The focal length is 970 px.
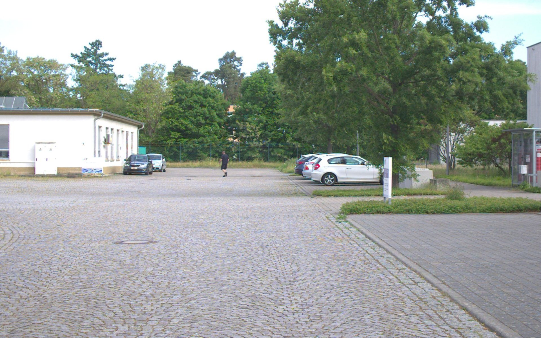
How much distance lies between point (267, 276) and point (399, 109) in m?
22.9

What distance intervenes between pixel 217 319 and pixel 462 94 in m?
29.7

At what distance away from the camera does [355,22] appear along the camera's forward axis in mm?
31979

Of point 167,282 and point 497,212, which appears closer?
point 167,282

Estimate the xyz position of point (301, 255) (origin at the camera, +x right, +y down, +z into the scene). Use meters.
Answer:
(0.49, 1.34, 14.52)

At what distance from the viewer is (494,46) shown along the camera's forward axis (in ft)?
111

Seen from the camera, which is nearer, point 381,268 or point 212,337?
point 212,337

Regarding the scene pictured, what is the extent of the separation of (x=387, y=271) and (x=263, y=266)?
67.5 inches

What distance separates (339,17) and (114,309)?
80.2 feet

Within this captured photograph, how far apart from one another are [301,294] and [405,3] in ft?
73.7

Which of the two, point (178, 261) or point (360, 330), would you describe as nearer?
point (360, 330)

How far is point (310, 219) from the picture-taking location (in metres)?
22.1

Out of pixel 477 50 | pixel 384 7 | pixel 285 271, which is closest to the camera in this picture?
pixel 285 271

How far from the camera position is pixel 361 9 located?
3170 cm

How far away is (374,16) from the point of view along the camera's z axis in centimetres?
3183

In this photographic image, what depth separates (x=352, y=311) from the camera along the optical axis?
9.40 m

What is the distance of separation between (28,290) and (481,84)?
2341 cm

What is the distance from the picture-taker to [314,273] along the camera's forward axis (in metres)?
12.2

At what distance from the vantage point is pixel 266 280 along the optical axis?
1149 centimetres

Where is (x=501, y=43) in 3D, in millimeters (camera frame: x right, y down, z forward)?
(8578, -4473, 35613)

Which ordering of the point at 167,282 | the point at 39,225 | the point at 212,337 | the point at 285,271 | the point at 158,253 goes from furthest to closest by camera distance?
the point at 39,225, the point at 158,253, the point at 285,271, the point at 167,282, the point at 212,337

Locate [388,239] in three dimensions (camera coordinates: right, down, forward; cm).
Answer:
(208, 128, 1678)

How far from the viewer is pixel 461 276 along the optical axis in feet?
38.4
